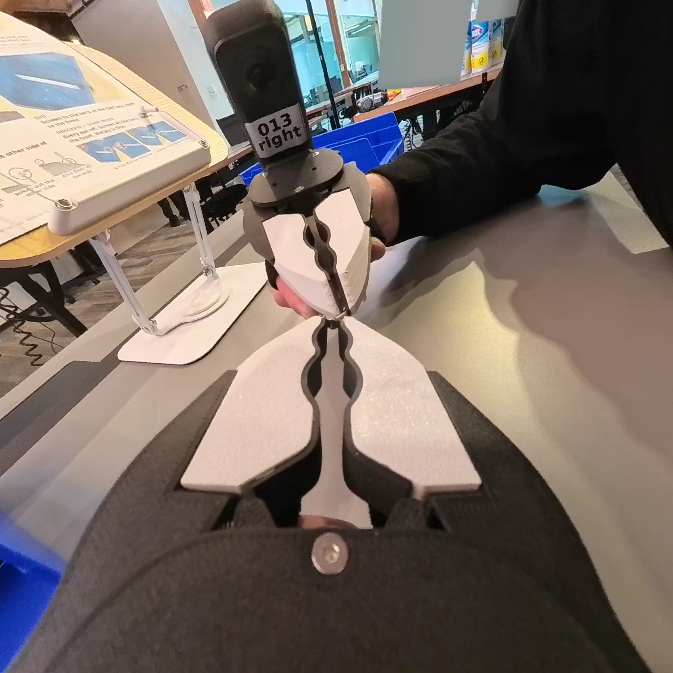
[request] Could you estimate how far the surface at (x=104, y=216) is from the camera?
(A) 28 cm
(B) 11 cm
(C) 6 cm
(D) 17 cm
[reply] A
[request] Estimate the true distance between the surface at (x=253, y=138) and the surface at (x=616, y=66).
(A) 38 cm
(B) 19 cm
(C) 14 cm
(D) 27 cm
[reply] D
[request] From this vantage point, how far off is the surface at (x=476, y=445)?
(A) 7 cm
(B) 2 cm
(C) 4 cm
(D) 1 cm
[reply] A
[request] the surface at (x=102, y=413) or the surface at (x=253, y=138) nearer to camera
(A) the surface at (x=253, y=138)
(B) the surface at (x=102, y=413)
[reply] A
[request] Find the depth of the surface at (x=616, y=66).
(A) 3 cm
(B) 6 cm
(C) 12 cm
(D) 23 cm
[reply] D
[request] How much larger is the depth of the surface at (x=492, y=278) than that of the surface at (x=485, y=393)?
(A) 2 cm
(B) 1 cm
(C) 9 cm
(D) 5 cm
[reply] C
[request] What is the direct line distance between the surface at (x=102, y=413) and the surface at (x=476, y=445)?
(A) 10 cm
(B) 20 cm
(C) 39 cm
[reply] C
